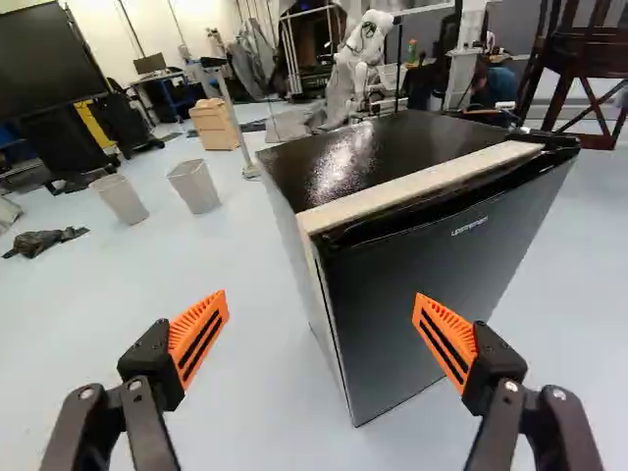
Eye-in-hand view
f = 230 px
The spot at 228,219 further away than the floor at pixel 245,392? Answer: Yes.
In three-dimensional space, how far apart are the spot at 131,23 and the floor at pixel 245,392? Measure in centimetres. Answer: Approximately 787.8 cm.
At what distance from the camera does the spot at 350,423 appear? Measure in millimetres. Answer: Approximately 795 mm.
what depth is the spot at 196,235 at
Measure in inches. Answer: Approximately 72.3 in.
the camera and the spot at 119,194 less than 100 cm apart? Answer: No.
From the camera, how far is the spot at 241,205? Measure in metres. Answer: Approximately 2.120 m.
